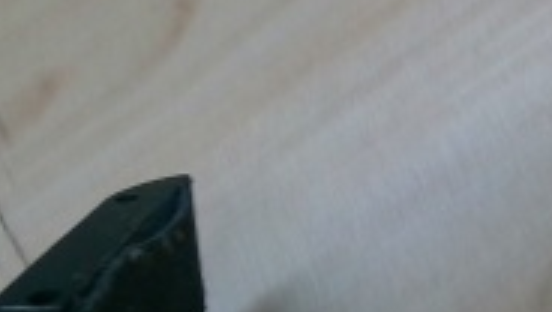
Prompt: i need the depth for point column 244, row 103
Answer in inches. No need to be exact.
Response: 5 in.

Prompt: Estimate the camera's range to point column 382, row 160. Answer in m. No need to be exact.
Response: The depth is 0.12 m.

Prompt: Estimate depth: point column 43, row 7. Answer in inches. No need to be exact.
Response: About 6 in from the camera.

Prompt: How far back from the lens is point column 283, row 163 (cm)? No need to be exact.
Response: Its depth is about 12 cm.

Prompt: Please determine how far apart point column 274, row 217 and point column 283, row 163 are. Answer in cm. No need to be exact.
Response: Estimated: 1 cm.

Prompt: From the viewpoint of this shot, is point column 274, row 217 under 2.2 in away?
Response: No

